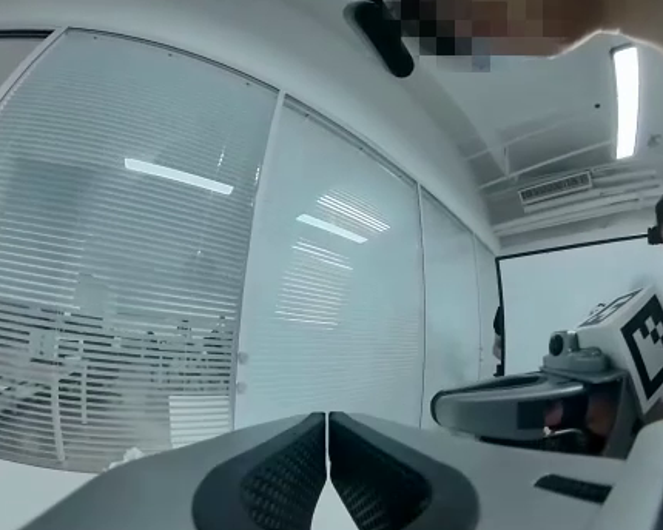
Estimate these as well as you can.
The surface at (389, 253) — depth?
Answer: 1230 mm
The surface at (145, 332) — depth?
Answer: 510 mm
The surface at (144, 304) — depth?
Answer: 526 mm
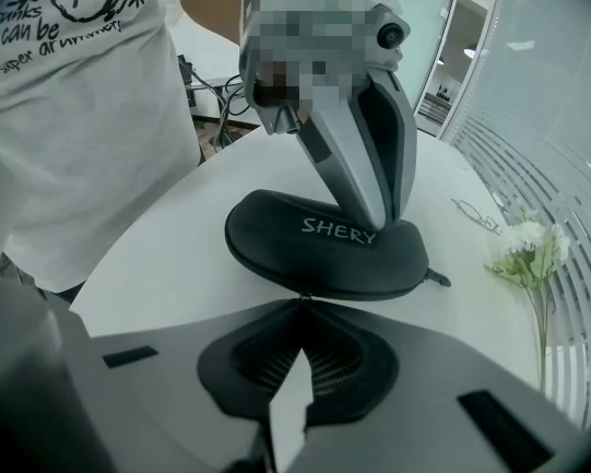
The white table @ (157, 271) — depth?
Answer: 124 mm
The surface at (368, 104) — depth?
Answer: 98 mm
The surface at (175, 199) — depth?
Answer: 167 mm
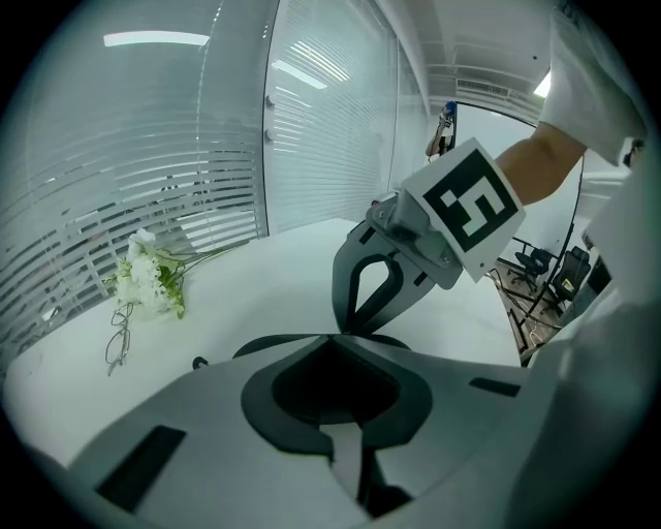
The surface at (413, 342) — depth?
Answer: 176 mm
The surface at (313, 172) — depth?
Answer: 500 mm
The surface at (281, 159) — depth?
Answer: 384 mm
